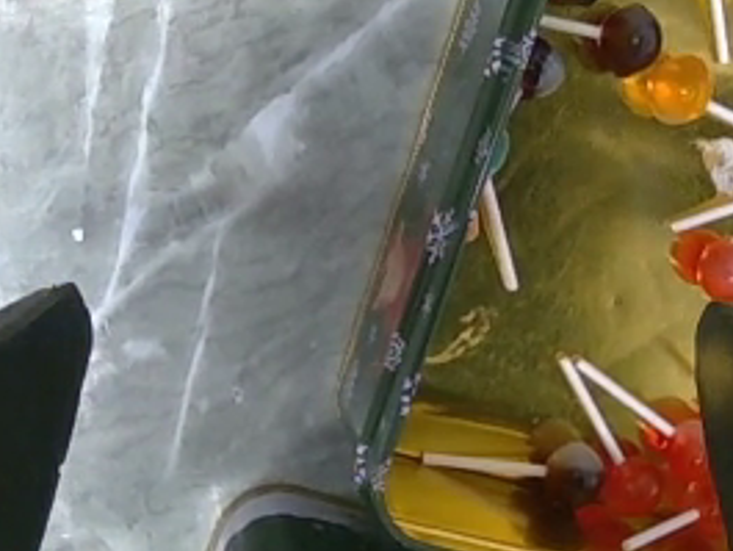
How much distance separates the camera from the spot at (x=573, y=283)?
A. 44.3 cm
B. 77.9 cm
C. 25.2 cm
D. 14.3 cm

C.

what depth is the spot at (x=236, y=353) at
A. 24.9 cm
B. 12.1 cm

A.

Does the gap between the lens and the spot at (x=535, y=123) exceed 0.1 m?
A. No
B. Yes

B.

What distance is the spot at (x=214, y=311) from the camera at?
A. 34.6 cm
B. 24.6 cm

B.

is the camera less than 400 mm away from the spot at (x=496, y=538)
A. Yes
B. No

A.

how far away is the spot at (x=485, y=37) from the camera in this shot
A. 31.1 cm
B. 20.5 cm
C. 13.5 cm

B.

